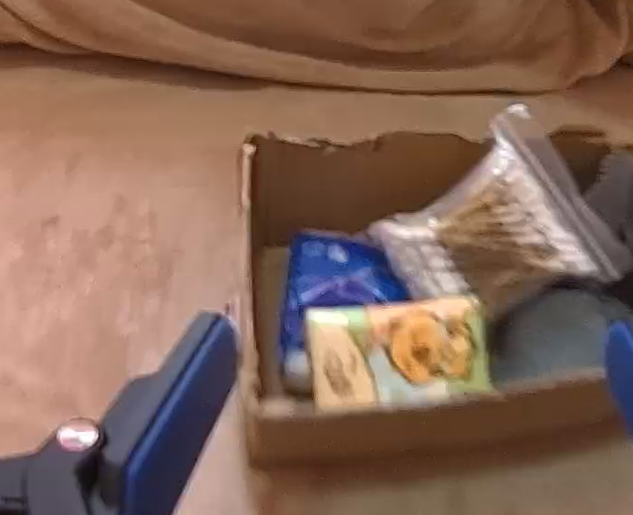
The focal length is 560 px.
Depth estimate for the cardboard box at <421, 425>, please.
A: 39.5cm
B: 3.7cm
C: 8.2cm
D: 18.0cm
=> D
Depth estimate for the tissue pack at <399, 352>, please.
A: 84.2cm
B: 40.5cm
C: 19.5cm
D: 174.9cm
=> C
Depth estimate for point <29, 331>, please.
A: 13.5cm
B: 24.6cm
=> B
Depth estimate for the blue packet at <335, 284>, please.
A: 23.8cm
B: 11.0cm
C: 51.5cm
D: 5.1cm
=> A
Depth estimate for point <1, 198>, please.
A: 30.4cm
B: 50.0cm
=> A
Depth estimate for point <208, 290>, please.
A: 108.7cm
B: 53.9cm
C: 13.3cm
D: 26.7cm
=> D
